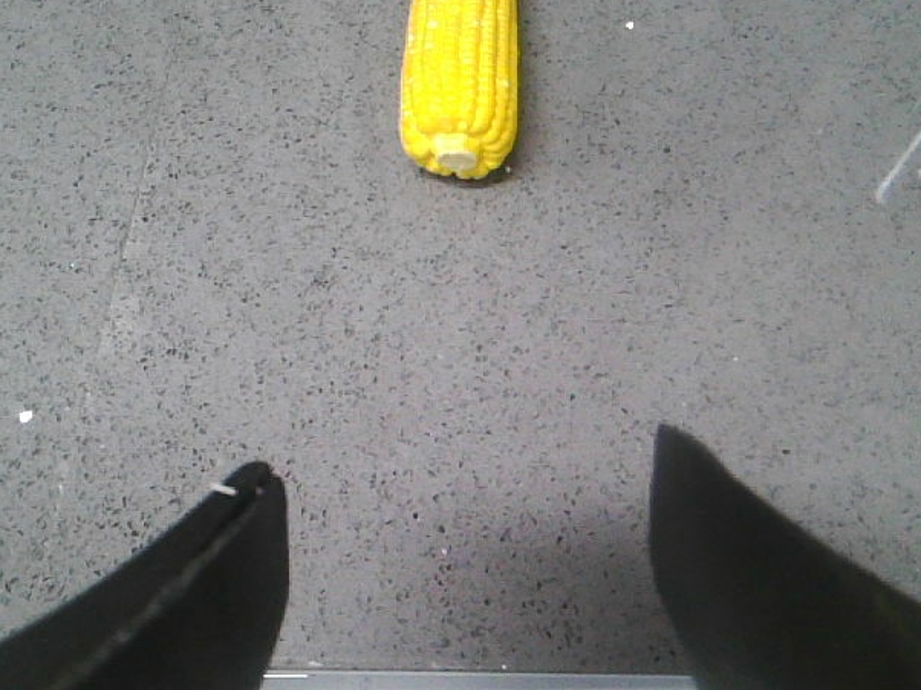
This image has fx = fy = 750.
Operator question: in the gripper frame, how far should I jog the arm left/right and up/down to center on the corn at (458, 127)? 0.5 centimeters left, then 3.1 centimeters up.
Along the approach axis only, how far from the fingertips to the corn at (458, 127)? Approx. 21.5 centimeters.
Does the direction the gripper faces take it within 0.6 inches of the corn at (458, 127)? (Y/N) N
